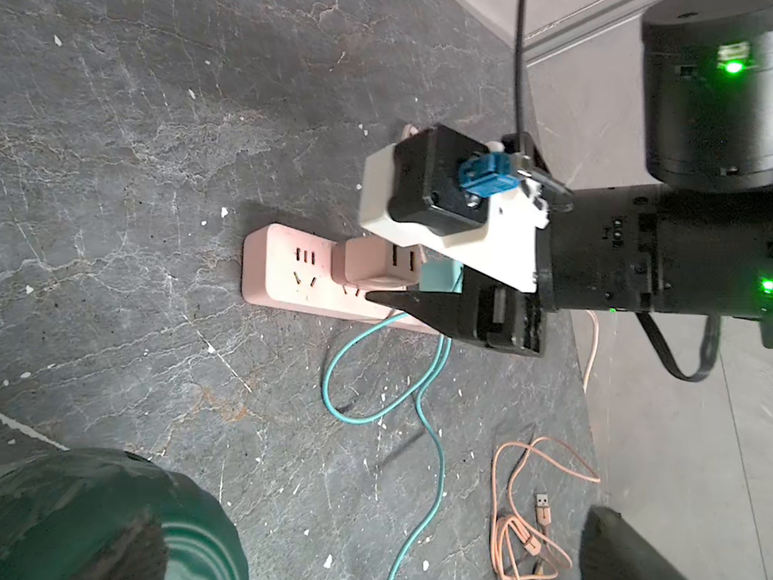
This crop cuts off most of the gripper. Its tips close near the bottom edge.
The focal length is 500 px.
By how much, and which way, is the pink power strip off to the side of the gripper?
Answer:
Maybe 5.0 centimetres left.
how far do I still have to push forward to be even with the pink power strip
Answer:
The pink power strip: 19.9 centimetres.
